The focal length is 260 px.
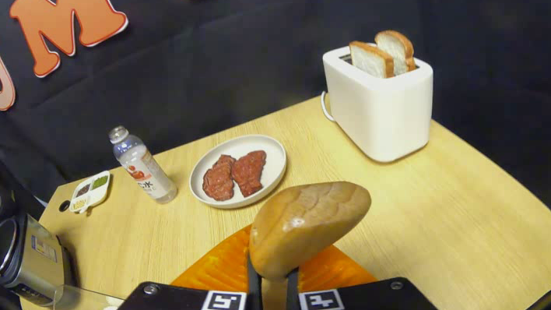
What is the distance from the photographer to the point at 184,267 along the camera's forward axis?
33.6 cm

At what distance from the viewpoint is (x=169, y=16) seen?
46.5 cm

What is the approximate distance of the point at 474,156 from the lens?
315 mm

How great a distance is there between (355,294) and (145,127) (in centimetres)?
70.5

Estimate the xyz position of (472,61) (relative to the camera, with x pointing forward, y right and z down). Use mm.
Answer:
(467, 534, -248)

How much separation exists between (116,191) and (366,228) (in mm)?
594

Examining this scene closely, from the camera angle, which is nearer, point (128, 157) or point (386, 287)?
point (386, 287)

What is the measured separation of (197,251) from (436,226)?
34.4 cm

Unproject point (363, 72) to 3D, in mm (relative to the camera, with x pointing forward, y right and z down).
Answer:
(332, 131, -134)

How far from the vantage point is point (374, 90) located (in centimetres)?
30.0

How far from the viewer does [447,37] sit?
1.626 ft

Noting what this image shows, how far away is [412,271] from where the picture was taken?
23.2cm

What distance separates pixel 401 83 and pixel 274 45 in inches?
15.49

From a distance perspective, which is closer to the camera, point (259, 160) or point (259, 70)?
point (259, 160)

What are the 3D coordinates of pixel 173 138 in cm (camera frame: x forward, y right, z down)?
(68.4, -29.5, -4.8)

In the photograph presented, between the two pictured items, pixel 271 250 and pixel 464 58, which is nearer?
pixel 271 250

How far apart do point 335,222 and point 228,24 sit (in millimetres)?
587

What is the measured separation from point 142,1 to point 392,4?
67.9 cm

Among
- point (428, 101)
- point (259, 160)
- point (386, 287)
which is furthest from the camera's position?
point (259, 160)

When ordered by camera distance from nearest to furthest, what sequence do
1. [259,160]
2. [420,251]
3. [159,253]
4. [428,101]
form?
1. [420,251]
2. [428,101]
3. [159,253]
4. [259,160]

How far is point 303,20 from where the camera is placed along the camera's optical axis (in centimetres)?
54.2

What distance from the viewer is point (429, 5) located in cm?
47.5

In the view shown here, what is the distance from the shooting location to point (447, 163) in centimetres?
33.2
